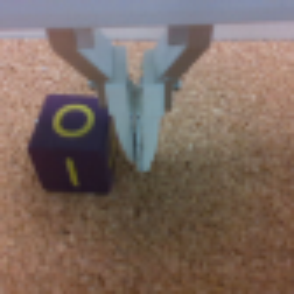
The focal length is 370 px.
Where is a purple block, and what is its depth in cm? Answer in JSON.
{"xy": [68, 145], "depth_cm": 16.5}
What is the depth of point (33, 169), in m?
0.199
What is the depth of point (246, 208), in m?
0.184
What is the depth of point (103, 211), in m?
0.183
